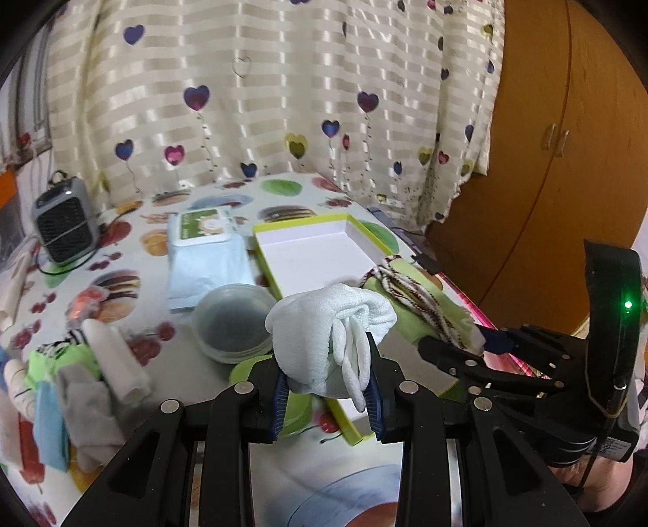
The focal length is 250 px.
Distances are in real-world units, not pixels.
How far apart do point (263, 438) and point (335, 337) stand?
0.047 m

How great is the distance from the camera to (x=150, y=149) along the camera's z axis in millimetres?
395

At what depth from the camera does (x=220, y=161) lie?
53.1cm

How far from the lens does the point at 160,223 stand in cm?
36.9

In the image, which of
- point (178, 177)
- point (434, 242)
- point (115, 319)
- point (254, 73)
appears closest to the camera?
point (115, 319)

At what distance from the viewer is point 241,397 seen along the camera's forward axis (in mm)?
71

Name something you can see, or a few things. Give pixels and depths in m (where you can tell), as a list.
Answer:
- black grille [67,225]
- fruit-printed tablecloth [122,284]: 0.252 m
- brown wooden cupboard [547,162]

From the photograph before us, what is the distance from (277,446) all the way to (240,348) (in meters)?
0.085

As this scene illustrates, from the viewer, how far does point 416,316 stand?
0.163m

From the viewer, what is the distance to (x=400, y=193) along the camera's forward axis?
2.634 feet

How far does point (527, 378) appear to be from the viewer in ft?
0.315

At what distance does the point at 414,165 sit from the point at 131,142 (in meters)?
0.847

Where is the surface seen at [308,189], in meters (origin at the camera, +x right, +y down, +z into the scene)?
(-0.034, -0.185, 0.516)

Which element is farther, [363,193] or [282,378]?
[363,193]

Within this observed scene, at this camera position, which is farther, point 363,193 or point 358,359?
point 363,193

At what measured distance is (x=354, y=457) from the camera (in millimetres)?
157

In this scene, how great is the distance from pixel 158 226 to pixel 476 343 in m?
0.472

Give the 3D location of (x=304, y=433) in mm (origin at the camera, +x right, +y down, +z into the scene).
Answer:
(-15, 125, 170)
